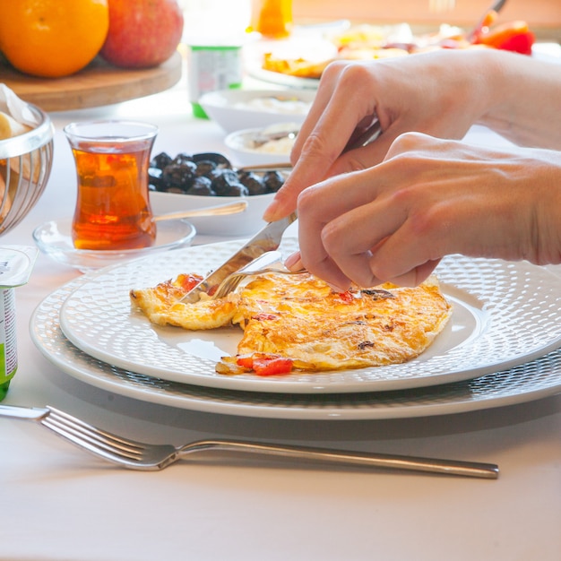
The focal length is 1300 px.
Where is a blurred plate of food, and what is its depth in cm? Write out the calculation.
Position in the image: (372, 45)
Endpoints: (248, 61), (530, 31)
Size in the image = sqrt((530 - 248)**2 + (61 - 31)**2) = 284 px
True size ~ 33.4 cm
Distance from the camera = focal length * true size / size in the image = 1300 * 33.4 / 284 = 152.9 cm
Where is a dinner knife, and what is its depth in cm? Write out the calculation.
Position in the image: (244, 255)
Endpoints: (180, 301), (296, 216)
Size in the image = sqrt((296 - 180)**2 + (301 - 216)**2) = 144 px
True size ~ 8.5 cm
Distance from the camera = focal length * true size / size in the image = 1300 * 8.5 / 144 = 76.7 cm
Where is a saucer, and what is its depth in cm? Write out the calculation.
Position in the image: (103, 258)
Endpoints: (38, 247), (193, 238)
Size in the image = sqrt((193 - 38)**2 + (247 - 238)**2) = 155 px
True size ~ 10.0 cm
Distance from the camera = focal length * true size / size in the image = 1300 * 10.0 / 155 = 83.9 cm
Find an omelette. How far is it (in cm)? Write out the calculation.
Position in the image: (305, 321)
Endpoints: (133, 305), (442, 329)
Size in the image = sqrt((442 - 133)**2 + (329 - 305)**2) = 310 px
True size ~ 16.9 cm
Distance from the camera = focal length * true size / size in the image = 1300 * 16.9 / 310 = 70.9 cm
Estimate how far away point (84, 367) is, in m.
0.65
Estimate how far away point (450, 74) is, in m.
0.81
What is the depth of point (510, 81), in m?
0.85
